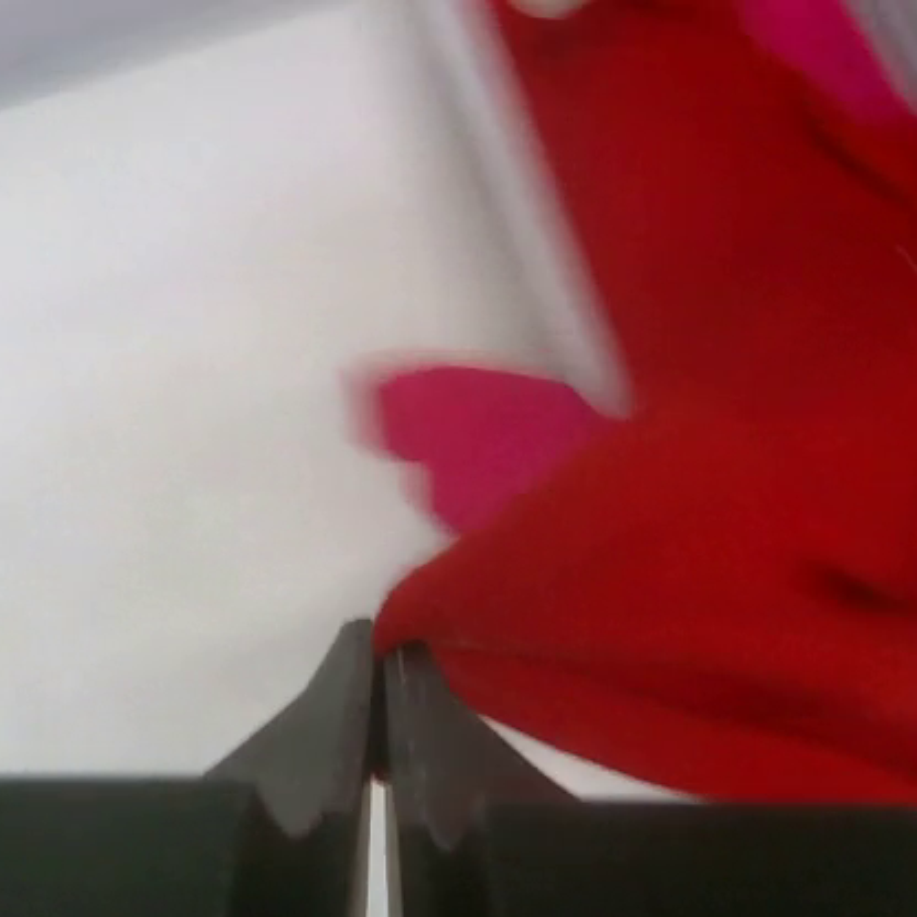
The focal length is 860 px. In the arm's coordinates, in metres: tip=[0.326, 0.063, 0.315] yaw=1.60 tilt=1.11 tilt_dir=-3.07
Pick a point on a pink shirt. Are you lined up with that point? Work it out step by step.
Pink shirt: pixel (483, 437)
Going straight down, the gripper lands at: (427, 707)
Gap right in the picture: about 0.033 m
Gap up in the picture: about 0.141 m
Picture right, in the arm's axes = (cos(yaw), sin(yaw)) = (cos(1.60), sin(1.60)) = (-0.029, 1.000)
Picture up, in the arm's axes = (-sin(yaw), cos(yaw)) = (-1.000, -0.029)
Move = gap right * picture right + gap up * picture up = 0.033 * (-0.029, 1.000) + 0.141 * (-1.000, -0.029) = (-0.142, 0.029) m
Goal = tip + move = (0.326, 0.063) + (-0.142, 0.029) = (0.184, 0.092) m
Length of the move = sqrt((-0.142)^2 + 0.029^2) = 0.145 m
Lined up (within 0.02 m)? 0.145 >= 0.02, so no
